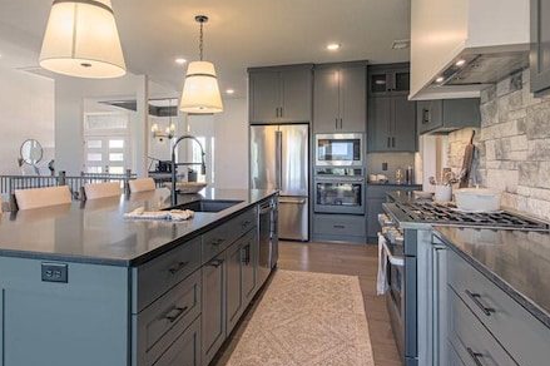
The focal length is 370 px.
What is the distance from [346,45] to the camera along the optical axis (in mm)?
4624

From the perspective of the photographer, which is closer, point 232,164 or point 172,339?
point 172,339

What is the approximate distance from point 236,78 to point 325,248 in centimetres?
342

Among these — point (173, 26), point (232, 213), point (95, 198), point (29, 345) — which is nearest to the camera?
point (29, 345)

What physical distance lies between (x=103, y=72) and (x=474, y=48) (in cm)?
206

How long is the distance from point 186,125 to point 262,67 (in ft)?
15.8

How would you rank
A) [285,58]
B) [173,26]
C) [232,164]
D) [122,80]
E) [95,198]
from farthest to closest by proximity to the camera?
[232,164]
[122,80]
[285,58]
[173,26]
[95,198]

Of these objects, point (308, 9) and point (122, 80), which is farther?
point (122, 80)

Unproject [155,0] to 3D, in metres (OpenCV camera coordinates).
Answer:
(-1.10, -1.68, 3.18)

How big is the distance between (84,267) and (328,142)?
15.1 feet

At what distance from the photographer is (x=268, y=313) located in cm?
298

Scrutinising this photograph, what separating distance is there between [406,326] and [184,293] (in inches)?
49.2

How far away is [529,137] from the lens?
2.21 meters

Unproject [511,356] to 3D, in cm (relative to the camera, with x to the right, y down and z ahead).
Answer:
(67, 49, 113)

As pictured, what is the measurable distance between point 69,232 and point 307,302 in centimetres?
216

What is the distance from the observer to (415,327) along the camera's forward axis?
6.95ft

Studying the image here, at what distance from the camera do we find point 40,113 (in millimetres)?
8212

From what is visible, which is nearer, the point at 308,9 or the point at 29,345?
the point at 29,345

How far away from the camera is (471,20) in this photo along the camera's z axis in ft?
5.40

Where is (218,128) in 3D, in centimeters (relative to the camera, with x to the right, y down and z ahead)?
(-137, -132, 860)

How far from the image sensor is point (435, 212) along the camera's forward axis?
2.35 m

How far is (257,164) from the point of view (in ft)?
18.5

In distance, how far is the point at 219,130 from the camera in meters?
8.60
